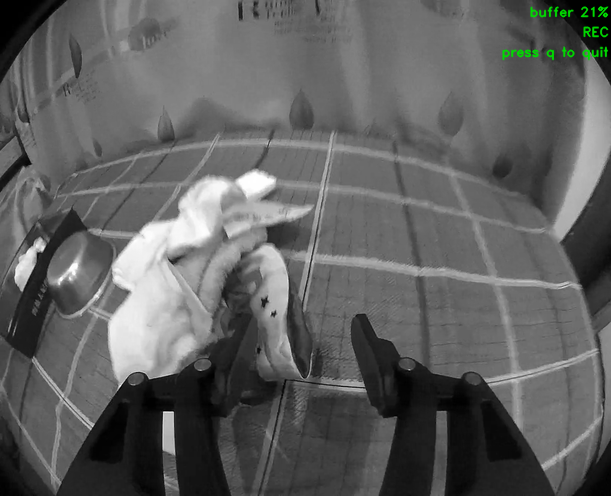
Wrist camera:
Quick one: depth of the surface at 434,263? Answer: 213 millimeters
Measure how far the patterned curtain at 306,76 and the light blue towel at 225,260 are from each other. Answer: 328 millimeters
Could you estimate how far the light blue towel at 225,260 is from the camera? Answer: 162 millimeters
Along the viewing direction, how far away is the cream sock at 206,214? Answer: 151 millimeters
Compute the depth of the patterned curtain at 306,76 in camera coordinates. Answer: 295 millimeters
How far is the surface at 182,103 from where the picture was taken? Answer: 336 millimeters
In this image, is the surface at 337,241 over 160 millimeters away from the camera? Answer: yes
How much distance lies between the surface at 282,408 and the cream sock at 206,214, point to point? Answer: 143 millimeters
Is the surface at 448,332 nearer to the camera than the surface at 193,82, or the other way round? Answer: the surface at 448,332
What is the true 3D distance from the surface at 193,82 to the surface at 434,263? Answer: 477 millimeters
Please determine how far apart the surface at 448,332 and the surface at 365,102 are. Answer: 357 millimeters
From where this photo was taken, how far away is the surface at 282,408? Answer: 137 millimeters
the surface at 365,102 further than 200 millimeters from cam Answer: yes
